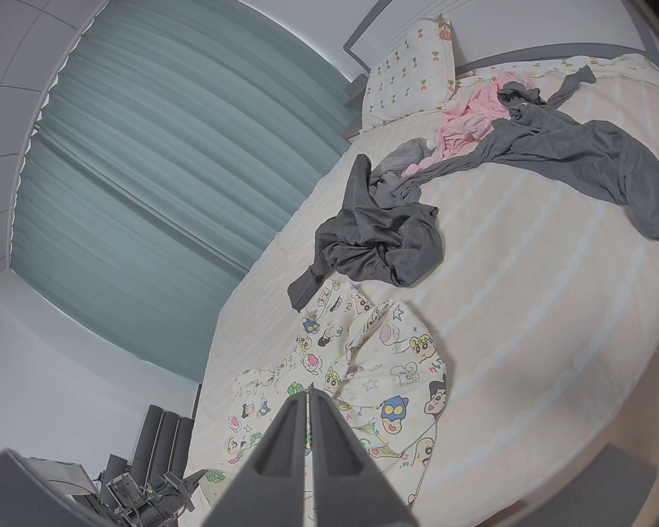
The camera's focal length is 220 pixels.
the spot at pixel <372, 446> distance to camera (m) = 0.227
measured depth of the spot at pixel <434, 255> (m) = 0.346
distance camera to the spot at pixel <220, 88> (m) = 1.154
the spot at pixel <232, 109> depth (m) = 1.242
